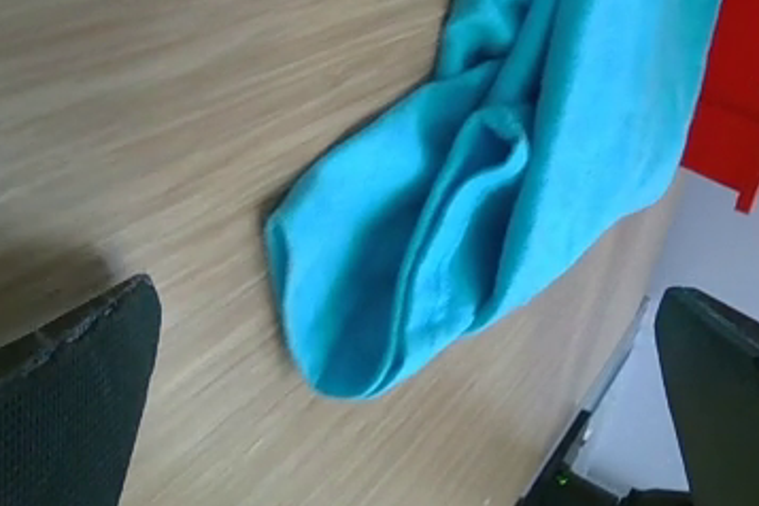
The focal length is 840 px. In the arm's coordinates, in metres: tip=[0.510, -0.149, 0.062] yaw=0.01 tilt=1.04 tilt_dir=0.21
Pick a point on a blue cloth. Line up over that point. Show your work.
Blue cloth: at (545, 126)
Going straight down, the gripper lands at: (216, 198)
Gap right in the picture ~ 0.093 m
Gap up in the picture ~ -0.029 m, ignoring height (the point only appears above the landing spot because of the viewpoint)
Picture right, in the arm's axes = (cos(yaw), sin(yaw)) = (cos(0.01), sin(0.01)) = (1.000, 0.010)
Picture up, in the arm's axes = (-sin(yaw), cos(yaw)) = (-0.010, 1.000)
Move = gap right * picture right + gap up * picture up = 0.093 * (1.000, 0.010) + (-0.029) * (-0.010, 1.000) = (0.093, -0.028) m
Target = tip + move = (0.510, -0.149) + (0.093, -0.028) = (0.603, -0.177) m
Distance to move = sqrt(0.093**2 + (-0.028)**2) = 0.097 m
Lined up before the move (within 0.02 m)? 0.097 >= 0.02, so no
